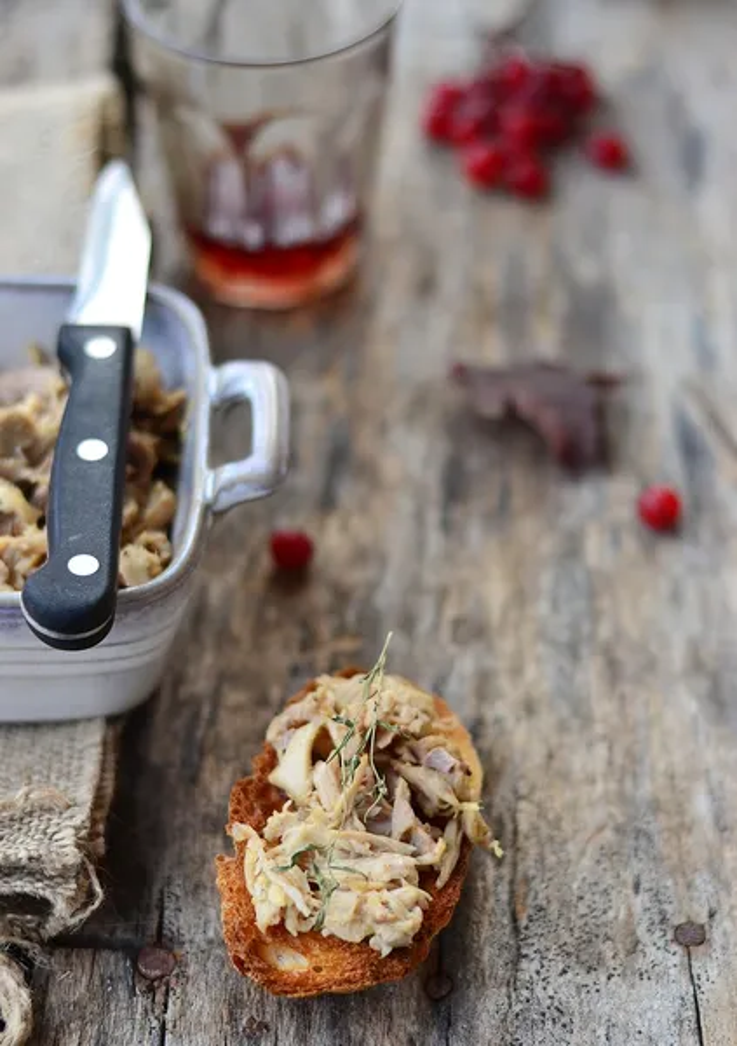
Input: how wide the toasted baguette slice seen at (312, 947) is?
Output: 58 millimetres
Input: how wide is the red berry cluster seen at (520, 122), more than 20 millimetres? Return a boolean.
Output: true
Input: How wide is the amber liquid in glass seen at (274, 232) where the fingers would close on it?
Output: 62 millimetres
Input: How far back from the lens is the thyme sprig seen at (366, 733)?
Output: 524 millimetres
